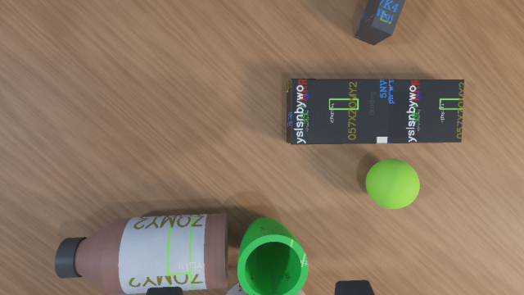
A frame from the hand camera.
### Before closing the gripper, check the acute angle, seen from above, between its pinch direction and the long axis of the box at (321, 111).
Approximately 1 degree

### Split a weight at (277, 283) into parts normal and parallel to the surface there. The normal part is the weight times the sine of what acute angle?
Approximately 3 degrees

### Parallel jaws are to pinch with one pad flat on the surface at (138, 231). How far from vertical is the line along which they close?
Approximately 57 degrees

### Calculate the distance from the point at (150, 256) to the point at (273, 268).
Approximately 10 centimetres

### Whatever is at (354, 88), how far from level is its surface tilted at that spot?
Approximately 0 degrees

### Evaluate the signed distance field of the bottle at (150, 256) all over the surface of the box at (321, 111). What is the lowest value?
Approximately 8 centimetres

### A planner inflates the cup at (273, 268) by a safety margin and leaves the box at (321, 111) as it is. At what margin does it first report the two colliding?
Approximately 6 centimetres

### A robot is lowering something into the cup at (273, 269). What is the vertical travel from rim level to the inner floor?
Approximately 6 centimetres

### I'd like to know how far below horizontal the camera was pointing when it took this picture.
Approximately 84 degrees

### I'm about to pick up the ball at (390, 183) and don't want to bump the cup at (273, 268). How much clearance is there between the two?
Approximately 8 centimetres

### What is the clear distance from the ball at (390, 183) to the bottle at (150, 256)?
Approximately 12 centimetres

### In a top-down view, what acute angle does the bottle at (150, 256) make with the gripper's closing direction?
Approximately 0 degrees

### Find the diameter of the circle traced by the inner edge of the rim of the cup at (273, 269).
Approximately 4 centimetres

